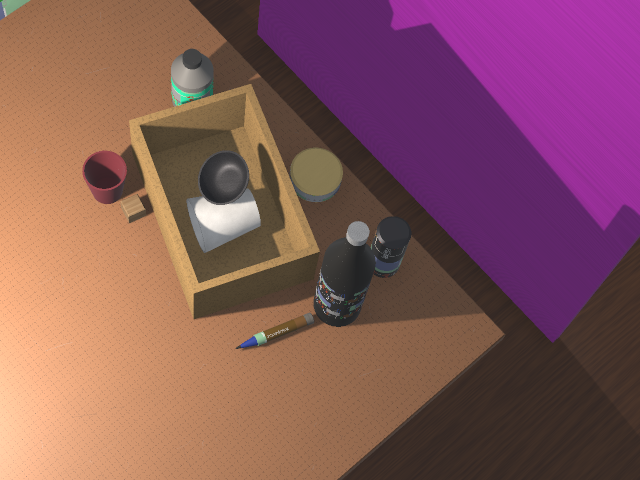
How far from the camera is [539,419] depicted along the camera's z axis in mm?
2857

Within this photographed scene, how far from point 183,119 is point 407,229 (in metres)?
0.395

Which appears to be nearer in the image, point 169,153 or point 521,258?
point 169,153

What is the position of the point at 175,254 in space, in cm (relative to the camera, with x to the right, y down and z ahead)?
(-21.9, 2.2, 206.0)

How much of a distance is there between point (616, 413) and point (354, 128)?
844 mm

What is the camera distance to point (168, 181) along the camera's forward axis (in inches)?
86.05

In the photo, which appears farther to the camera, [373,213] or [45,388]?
[373,213]

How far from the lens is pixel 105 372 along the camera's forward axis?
2062mm

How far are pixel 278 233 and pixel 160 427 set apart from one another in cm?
36.3

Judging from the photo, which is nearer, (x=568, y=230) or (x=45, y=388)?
(x=45, y=388)

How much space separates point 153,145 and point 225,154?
0.146 m

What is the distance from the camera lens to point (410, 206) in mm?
3015

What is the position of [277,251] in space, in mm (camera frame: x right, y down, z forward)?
(-67, 18, 2156)

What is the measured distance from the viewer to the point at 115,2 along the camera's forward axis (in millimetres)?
2304

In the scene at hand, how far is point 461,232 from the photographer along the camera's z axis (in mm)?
2938

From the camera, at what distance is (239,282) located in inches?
79.80

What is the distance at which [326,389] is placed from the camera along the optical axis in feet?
6.829

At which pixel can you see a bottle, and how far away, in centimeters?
[345,277], 193.7 centimeters

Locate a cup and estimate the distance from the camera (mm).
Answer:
(222,220), 2083 mm
